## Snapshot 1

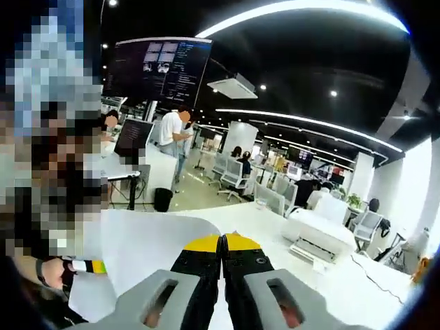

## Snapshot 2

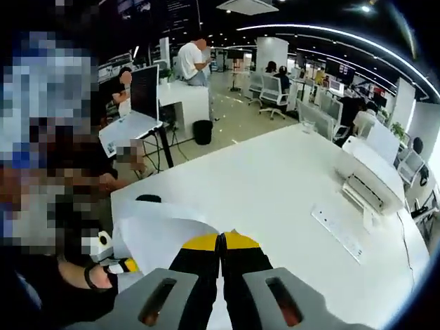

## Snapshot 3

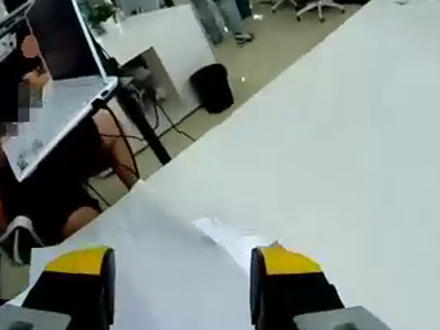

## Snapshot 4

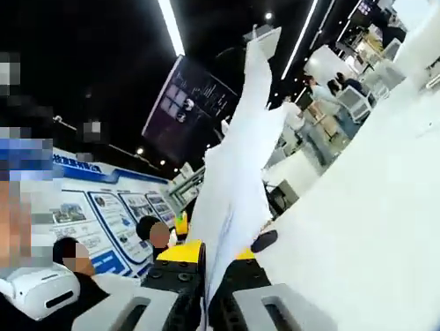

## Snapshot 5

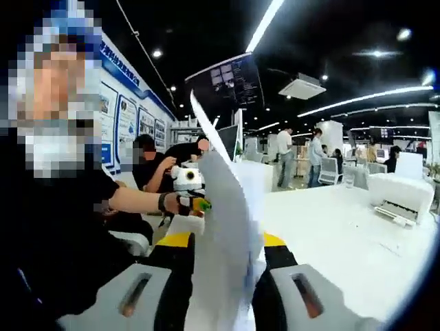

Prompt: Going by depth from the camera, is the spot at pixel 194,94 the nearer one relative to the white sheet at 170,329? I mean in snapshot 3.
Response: nope

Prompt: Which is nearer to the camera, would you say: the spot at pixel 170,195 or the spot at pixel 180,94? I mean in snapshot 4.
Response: the spot at pixel 180,94

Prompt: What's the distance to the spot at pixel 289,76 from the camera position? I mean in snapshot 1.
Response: 2.27 m

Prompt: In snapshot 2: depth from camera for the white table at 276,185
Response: 0.49 m

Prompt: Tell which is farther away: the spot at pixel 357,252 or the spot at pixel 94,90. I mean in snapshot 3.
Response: the spot at pixel 94,90

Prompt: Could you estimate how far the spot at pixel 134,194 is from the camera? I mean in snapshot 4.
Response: 3.14 m

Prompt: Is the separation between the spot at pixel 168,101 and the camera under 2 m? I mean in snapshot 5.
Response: nope

